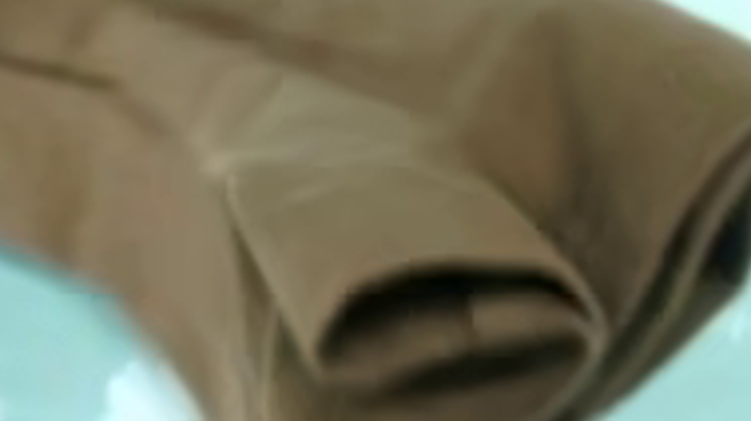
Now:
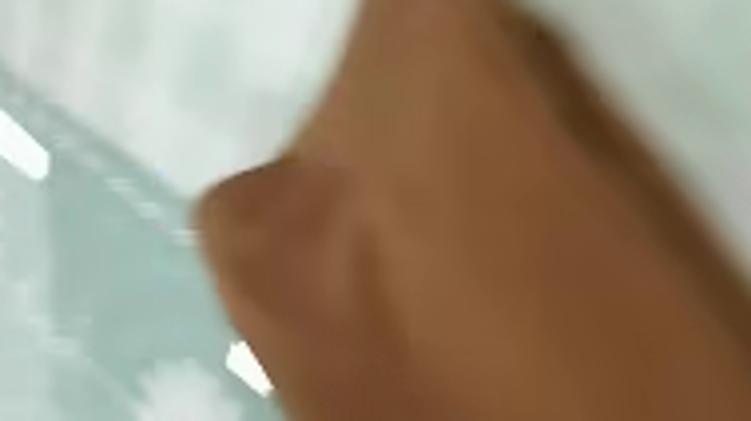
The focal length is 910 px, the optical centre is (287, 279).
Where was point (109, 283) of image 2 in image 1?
out of view
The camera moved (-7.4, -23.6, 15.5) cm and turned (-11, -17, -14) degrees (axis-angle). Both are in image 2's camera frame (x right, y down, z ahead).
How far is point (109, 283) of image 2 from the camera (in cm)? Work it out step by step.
In image 1: out of view, so can't triangulate
Depth by eye ≈ 54.6 cm
